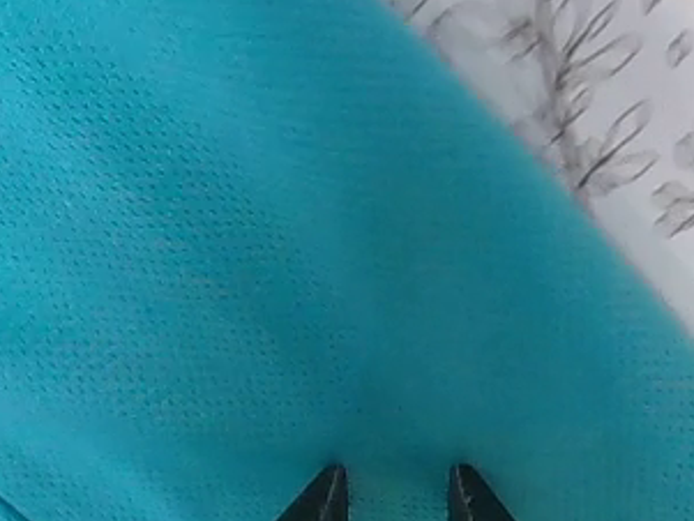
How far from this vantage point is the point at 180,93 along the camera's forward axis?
12.7 centimetres

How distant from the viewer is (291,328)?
139 millimetres

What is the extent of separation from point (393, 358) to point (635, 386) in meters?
0.038

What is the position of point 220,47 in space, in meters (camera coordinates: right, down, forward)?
(-0.016, -0.028, 0.124)

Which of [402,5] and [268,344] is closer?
[402,5]

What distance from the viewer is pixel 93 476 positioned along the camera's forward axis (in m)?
0.153

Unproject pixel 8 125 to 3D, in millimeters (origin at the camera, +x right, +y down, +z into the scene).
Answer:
(-47, -18, 131)

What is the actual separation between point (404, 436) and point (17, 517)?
70 mm

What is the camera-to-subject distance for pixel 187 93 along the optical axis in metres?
0.127

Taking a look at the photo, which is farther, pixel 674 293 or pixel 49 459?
pixel 49 459

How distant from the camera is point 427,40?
0.397 feet

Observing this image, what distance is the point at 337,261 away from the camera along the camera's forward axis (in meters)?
0.134

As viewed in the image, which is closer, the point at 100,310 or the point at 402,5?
the point at 402,5

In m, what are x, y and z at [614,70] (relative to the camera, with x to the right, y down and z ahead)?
(0.035, -0.025, 0.120)

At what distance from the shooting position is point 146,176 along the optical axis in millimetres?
132

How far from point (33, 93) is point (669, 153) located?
0.087 m

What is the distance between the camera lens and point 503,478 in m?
0.145

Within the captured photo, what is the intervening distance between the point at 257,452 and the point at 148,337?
1.03 inches

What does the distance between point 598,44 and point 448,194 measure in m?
0.028

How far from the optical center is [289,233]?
13.3cm

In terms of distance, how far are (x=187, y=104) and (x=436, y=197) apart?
3.6cm
